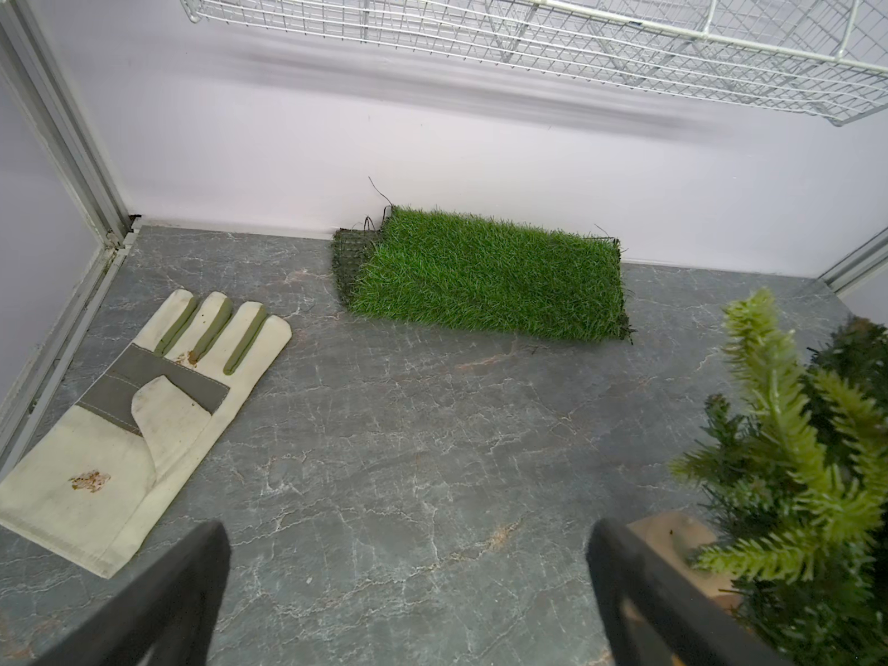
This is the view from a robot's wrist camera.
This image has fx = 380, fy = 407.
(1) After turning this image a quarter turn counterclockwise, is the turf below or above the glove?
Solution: Above
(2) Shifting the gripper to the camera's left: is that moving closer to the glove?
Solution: Yes
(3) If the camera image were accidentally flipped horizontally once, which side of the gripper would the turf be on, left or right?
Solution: Left
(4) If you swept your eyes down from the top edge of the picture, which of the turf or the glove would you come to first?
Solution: The turf
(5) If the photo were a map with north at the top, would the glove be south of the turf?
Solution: Yes
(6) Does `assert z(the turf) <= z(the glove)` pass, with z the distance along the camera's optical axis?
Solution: No
